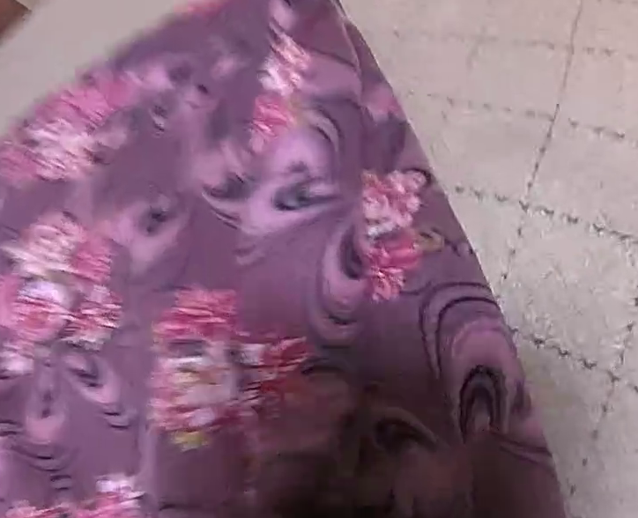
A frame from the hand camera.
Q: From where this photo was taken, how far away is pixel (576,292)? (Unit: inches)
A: About 5.1 inches
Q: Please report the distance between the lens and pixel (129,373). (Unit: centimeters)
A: About 15.0 centimeters
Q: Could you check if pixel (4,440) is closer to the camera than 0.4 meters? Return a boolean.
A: True
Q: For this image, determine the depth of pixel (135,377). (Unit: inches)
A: About 5.8 inches
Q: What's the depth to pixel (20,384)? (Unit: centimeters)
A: About 16.9 centimeters
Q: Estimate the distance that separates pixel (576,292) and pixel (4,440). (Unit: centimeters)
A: About 19.0 centimeters
